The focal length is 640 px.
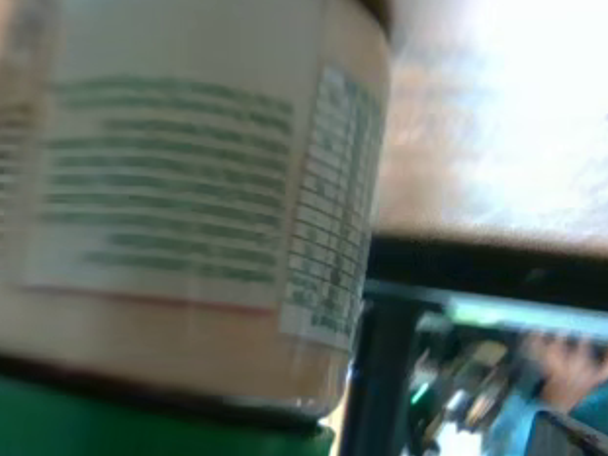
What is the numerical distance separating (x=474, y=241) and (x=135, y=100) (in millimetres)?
182

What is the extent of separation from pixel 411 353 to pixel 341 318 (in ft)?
0.621

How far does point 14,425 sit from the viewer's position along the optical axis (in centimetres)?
6.7

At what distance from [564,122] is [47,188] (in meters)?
0.100

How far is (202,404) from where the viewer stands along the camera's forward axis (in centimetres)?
7.3

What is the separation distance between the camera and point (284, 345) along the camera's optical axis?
0.078 metres

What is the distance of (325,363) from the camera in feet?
0.278

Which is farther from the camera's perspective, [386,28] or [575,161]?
[575,161]

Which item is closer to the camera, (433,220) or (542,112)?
(542,112)

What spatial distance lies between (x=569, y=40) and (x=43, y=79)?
3.02 inches

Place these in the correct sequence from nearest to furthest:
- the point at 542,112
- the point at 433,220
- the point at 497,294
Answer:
1. the point at 542,112
2. the point at 433,220
3. the point at 497,294

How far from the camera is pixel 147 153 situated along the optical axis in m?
0.074

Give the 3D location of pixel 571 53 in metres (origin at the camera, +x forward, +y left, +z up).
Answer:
(0.107, -0.040, 0.027)

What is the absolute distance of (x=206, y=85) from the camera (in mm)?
77

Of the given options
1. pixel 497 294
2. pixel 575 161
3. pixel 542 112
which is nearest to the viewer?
pixel 542 112

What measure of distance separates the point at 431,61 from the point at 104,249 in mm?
70

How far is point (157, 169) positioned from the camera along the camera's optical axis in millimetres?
73

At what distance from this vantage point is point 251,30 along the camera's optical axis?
3.16 inches

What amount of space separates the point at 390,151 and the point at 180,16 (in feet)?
0.299

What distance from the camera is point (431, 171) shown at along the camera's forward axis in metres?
0.170

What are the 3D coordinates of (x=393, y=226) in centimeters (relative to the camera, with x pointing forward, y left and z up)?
(23.5, -3.1, 0.1)

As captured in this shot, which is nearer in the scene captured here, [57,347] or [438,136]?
[57,347]

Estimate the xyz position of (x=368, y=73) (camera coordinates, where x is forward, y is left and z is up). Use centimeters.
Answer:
(9.5, -0.9, 2.2)
